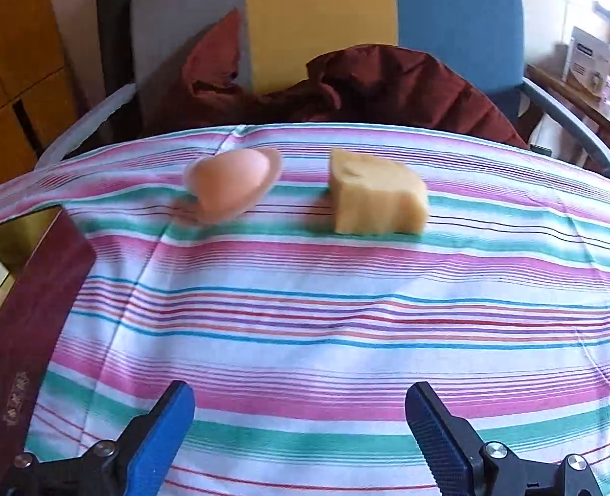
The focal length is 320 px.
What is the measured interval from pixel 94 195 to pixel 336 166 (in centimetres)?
24.9

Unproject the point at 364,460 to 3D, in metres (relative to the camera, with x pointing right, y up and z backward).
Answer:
(0.026, -0.090, -0.111)

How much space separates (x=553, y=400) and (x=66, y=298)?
31.9 centimetres

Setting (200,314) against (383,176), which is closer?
(200,314)

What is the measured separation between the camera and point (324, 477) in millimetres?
106

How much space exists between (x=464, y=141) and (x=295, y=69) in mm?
595

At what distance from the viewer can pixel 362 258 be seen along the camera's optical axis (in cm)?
19.2

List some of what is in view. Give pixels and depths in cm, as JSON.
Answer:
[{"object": "striped tablecloth", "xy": [353, 309], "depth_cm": 16.6}]

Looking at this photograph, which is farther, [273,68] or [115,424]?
[273,68]

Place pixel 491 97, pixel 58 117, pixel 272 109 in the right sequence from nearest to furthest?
pixel 272 109 → pixel 491 97 → pixel 58 117

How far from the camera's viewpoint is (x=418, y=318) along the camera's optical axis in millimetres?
162

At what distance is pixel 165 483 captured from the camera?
0.102m

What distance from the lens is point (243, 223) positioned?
21.8 centimetres

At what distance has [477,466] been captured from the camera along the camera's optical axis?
0.184 ft

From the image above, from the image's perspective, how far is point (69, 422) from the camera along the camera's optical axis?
12.0 centimetres

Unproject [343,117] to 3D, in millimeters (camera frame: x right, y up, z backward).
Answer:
(63, 216, -485)

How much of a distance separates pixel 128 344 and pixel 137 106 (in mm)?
947

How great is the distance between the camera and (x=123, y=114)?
2.776 feet
